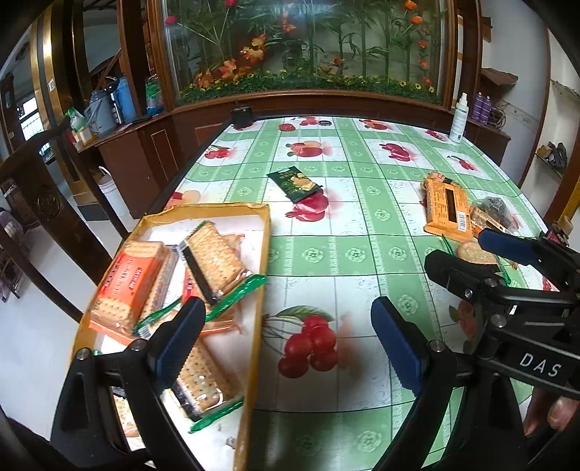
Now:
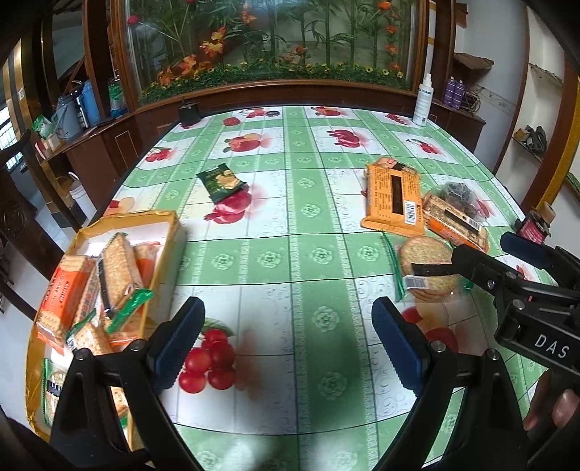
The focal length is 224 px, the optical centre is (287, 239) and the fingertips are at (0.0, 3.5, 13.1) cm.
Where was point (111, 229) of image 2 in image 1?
[186, 218]
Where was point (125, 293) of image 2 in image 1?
[236, 279]
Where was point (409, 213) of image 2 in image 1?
[461, 222]
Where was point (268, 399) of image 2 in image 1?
[367, 376]
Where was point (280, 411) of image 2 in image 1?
[377, 386]
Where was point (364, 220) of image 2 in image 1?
[427, 226]
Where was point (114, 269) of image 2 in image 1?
[211, 255]
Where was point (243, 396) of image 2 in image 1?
[345, 375]
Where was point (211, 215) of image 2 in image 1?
[292, 212]
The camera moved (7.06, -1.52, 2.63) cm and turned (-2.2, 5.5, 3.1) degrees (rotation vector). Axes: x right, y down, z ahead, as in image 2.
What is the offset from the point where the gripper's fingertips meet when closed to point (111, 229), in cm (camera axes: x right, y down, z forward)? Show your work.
Same point in image 1: (186, 218)
Lens distortion: too large to triangulate
Estimated depth ≈ 21.6 cm
Right of the camera ≈ -22.0 cm
Down from the camera ≈ -1.2 cm
From the fingertips = (right, down, depth) - fingertips = (-22.0, -1.2, 21.6) - (0.0, 3.5, 13.1) = (-22.0, -4.7, 8.5) cm
Between the fingers? no
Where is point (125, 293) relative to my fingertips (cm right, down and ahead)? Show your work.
Same point in image 1: (236, 279)
Lens distortion: too large to triangulate
Estimated depth ≈ 13.4 cm
Right of the camera ≈ -12.4 cm
Down from the camera ≈ 4.1 cm
From the fingertips = (right, down, depth) - fingertips = (-12.4, 4.1, 13.4) - (0.0, 3.5, 13.1) = (-12.4, 0.6, 0.3) cm
Between the fingers? no
